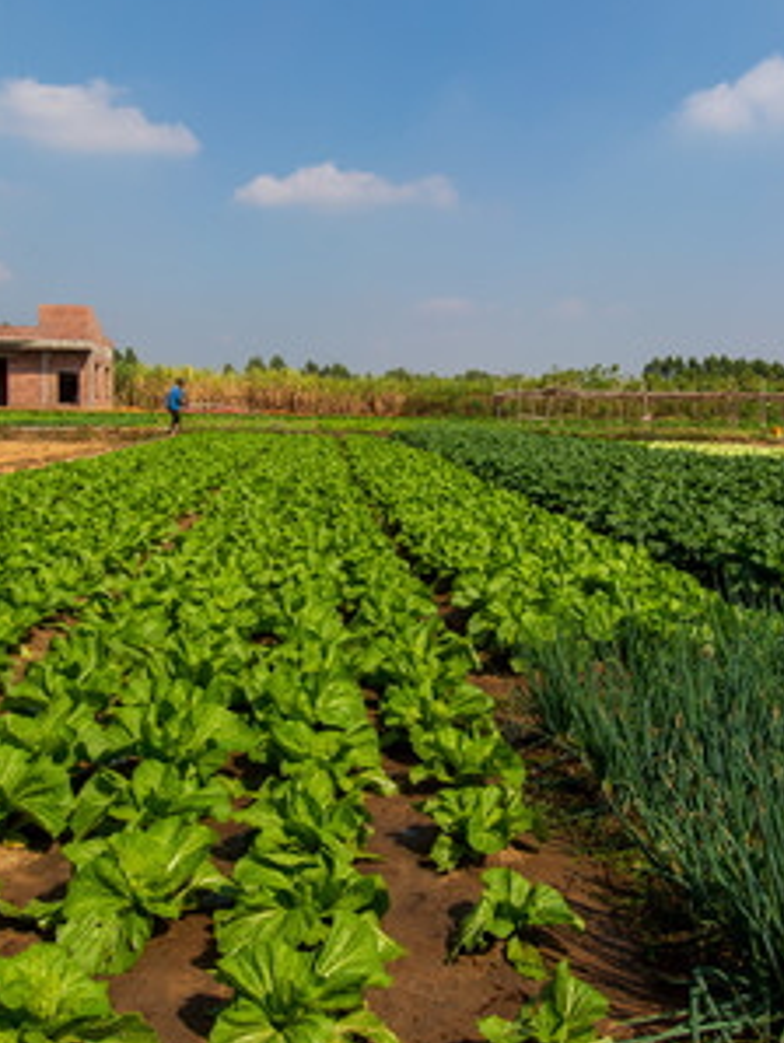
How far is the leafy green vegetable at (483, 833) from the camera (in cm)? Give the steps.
Edges: (421, 808), (529, 808)
Real span: about 32.5 cm
Apparent span = 529 - 421 = 108 px
Focal length: about 940 px
Distance = focal length * real span / apparent span = 940 * 32.5 / 108 = 282.9 cm
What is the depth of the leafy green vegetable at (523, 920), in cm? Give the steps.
Edges: (481, 881), (583, 927)
Real span: about 27.3 cm
Apparent span = sqrt((583 - 481)^2 + (927 - 881)^2) = 112 px
Distance = focal length * real span / apparent span = 940 * 27.3 / 112 = 229.1 cm
